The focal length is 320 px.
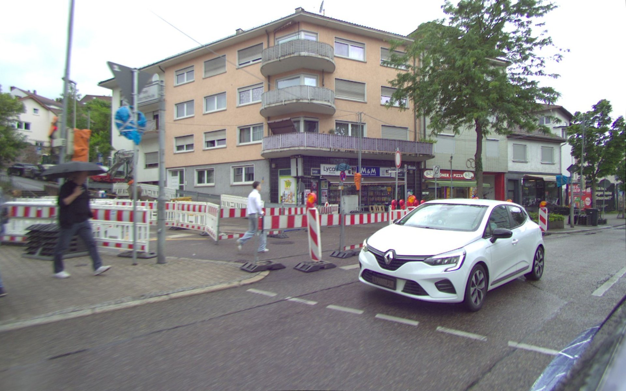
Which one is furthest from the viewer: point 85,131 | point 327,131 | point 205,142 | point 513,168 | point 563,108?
point 563,108

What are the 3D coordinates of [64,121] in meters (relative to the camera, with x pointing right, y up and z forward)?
(-5.40, 1.50, 7.16)

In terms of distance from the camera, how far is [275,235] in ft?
36.1

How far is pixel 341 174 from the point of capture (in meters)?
18.5

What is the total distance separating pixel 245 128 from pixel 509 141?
22290 mm

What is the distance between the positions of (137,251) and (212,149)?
18685 mm

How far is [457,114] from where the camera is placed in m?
16.0

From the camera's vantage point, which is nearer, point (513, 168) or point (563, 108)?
point (513, 168)

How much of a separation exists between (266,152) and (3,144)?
20819 millimetres

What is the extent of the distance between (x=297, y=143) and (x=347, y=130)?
4665 mm

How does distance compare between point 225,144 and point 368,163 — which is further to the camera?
point 225,144

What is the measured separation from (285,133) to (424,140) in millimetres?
10023

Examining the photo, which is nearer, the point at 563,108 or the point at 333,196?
the point at 333,196

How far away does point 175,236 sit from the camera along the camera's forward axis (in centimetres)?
1026

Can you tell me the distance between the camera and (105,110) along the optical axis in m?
36.5

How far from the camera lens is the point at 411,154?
2245 cm

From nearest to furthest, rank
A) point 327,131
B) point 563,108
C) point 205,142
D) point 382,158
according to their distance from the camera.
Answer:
point 327,131, point 382,158, point 205,142, point 563,108

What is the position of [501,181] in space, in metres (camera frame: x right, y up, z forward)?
(16.80, 0.89, 28.26)

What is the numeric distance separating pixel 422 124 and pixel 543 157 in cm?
1443

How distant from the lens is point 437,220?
5380 mm

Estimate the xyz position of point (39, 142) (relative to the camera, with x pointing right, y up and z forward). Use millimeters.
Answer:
(-47033, 8211, 56566)

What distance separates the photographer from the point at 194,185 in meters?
26.1

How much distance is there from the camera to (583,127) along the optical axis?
21.2 m
